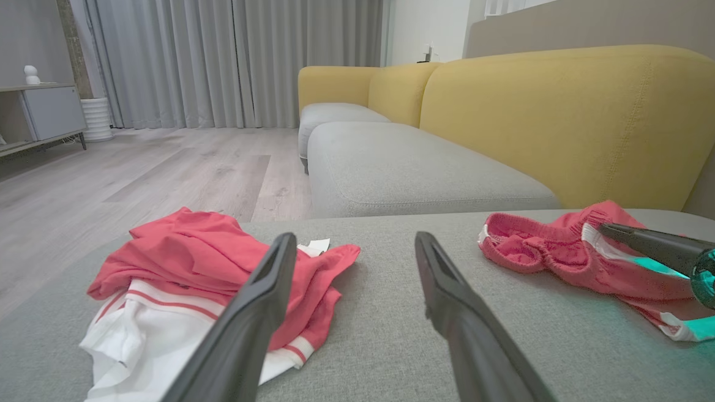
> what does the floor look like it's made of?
wood or wood-look planks
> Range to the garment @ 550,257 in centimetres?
I'd say 29cm.
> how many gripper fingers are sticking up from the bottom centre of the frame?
2
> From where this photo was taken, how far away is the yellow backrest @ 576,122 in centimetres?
The camera is 73cm from the yellow backrest @ 576,122.
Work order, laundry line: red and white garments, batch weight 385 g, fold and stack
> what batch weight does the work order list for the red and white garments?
385 g
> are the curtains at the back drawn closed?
yes, they look closed
